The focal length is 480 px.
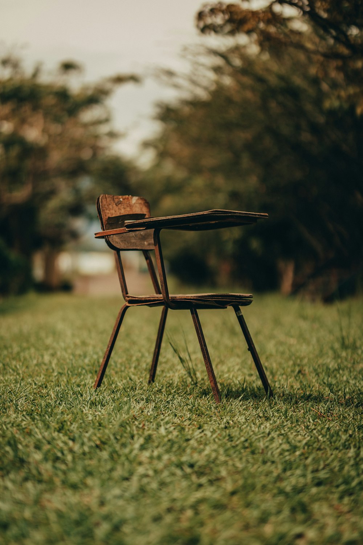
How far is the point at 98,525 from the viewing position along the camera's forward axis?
5.51 ft

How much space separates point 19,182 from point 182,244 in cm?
720

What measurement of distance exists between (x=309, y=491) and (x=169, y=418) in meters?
0.88

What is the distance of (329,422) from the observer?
2650 millimetres

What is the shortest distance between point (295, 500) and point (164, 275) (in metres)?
1.37

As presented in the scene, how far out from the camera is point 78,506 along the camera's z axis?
68.9 inches

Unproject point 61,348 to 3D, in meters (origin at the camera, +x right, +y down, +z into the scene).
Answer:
(-1.18, 0.75, 4.75)

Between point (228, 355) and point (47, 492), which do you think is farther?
point (228, 355)

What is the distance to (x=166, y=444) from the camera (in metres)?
2.27

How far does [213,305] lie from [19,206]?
18153mm

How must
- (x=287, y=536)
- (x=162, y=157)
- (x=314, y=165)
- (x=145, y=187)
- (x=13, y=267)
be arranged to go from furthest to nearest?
1. (x=145, y=187)
2. (x=162, y=157)
3. (x=13, y=267)
4. (x=314, y=165)
5. (x=287, y=536)

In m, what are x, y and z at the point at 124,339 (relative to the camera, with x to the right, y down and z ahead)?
(-0.65, 0.77, 5.55)

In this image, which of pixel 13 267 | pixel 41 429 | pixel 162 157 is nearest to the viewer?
pixel 41 429

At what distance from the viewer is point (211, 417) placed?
263 cm

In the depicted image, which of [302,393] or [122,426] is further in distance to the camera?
[302,393]

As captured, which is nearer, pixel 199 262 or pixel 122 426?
pixel 122 426

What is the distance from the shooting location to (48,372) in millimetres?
3664

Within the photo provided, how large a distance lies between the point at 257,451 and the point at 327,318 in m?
5.14

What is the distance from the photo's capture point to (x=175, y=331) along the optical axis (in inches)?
258

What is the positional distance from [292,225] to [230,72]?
12.5 ft

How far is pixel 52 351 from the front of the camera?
4.57 m

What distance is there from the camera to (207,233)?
1330 cm

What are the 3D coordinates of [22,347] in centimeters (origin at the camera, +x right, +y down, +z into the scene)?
(-159, 75, 483)
